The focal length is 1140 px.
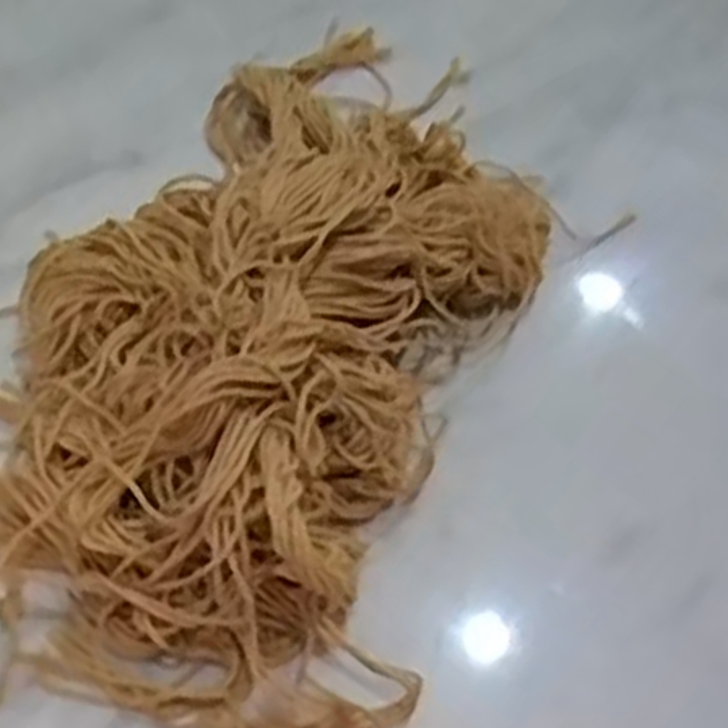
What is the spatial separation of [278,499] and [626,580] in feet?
0.478

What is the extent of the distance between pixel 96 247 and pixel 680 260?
24.2 cm

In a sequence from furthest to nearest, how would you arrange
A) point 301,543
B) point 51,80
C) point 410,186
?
point 51,80, point 410,186, point 301,543

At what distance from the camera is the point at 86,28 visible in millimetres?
555

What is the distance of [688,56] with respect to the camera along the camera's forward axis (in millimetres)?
584

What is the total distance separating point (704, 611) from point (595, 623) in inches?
1.51

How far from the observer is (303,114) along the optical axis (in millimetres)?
481

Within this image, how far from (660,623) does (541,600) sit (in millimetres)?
41

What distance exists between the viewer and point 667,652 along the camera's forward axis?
386 millimetres

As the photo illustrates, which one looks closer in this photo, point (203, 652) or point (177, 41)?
point (203, 652)

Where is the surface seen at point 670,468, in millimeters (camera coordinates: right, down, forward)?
(116, 40, 435)

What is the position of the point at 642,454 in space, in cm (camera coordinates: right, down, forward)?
(10.7, 3.5, 43.9)

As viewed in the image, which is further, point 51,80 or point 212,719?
point 51,80

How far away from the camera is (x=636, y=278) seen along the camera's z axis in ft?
1.578

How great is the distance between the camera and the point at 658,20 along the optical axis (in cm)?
58.5

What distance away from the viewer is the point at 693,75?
0.585 metres

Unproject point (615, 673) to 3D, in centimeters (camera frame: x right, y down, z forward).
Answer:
(8.5, 10.4, 38.2)

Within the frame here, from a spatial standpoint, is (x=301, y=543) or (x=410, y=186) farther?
(x=410, y=186)

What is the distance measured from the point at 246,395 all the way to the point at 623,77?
0.325 meters

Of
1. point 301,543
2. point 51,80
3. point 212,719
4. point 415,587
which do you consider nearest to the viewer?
point 301,543

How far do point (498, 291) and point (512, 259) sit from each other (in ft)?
0.044

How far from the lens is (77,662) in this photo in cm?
36.2

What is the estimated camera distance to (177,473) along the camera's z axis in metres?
0.358
